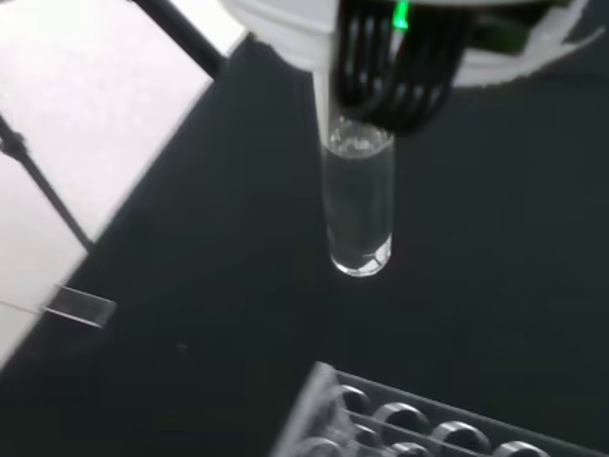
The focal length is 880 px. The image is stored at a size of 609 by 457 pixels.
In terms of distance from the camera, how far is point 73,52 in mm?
1723

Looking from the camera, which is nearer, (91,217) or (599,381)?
(599,381)

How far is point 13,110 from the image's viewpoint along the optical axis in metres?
1.640

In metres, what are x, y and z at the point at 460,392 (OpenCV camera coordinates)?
(0.074, 0.079, 0.434)

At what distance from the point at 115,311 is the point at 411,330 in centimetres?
16.9

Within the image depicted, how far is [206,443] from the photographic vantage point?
0.440 metres

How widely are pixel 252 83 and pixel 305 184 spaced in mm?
112

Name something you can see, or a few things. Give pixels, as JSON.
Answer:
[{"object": "test tube", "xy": [359, 203]}]

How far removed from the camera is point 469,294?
470mm

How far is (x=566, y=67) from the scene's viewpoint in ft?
1.867

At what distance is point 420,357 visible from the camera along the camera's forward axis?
0.450 meters

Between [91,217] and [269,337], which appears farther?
[91,217]

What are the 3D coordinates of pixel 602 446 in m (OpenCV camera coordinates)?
(0.130, 0.096, 0.404)

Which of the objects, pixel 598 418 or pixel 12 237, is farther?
pixel 12 237

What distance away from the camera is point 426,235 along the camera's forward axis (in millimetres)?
501

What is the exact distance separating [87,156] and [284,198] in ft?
3.475

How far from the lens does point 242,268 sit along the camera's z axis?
50.9 centimetres
